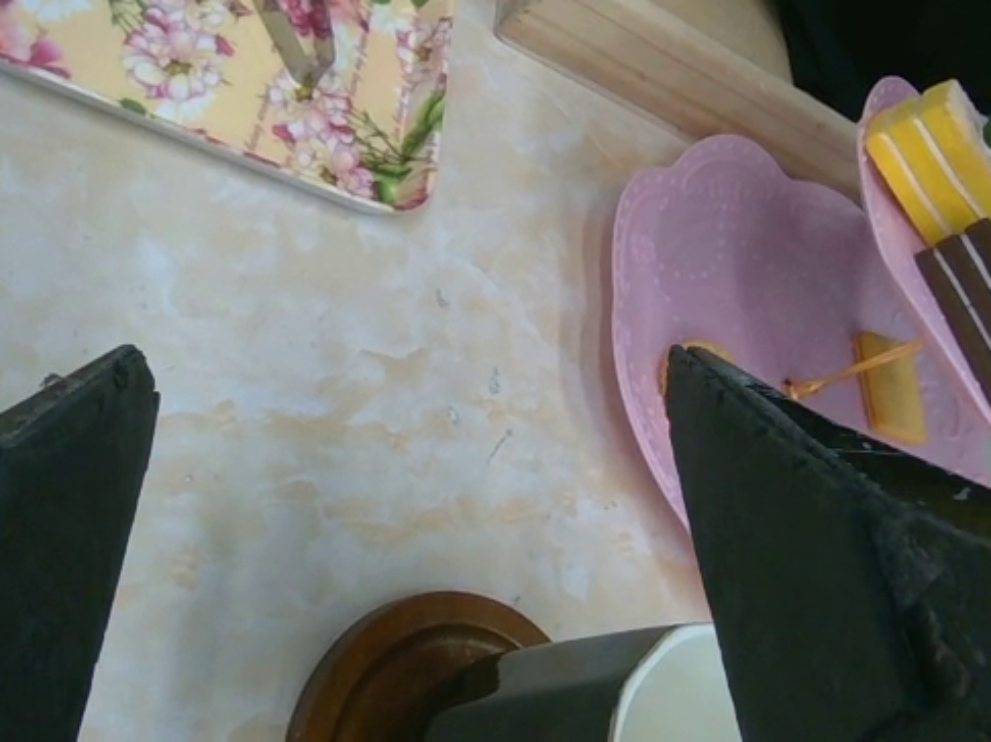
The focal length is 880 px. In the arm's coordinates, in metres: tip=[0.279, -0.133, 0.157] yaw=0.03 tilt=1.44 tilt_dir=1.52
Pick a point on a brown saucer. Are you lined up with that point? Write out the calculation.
Brown saucer: pixel (378, 690)
Going straight down, the gripper lands at: (164, 542)
Gap right in the picture ≈ 0.068 m
Gap up in the picture ≈ -0.036 m
Picture right, in the arm's axes = (cos(yaw), sin(yaw)) = (cos(0.03), sin(0.03)) = (1.000, 0.030)
Picture up, in the arm's axes = (-sin(yaw), cos(yaw)) = (-0.030, 1.000)
Move = gap right × picture right + gap up × picture up = 0.068 × (1.000, 0.030) + (-0.036) × (-0.030, 1.000) = (0.069, -0.034) m
New position = tip + move = (0.279, -0.133) + (0.069, -0.034) = (0.348, -0.167) m
Length of the move = √(0.069² + (-0.034)²) = 0.077 m
Lined up (within 0.02 m)? 0.077 ≥ 0.02, so no
